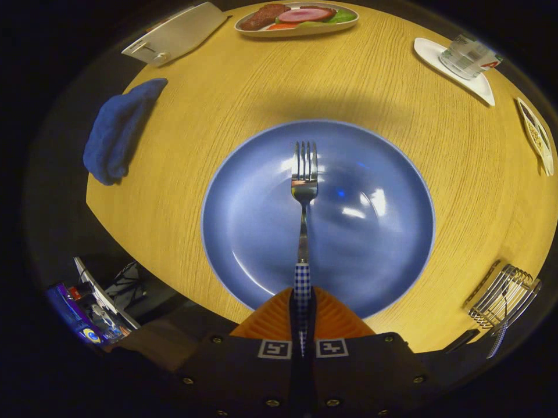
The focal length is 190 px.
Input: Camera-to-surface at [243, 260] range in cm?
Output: 18.0
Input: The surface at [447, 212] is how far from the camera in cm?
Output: 13.7
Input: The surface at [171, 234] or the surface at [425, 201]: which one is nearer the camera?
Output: surface at [425, 201]
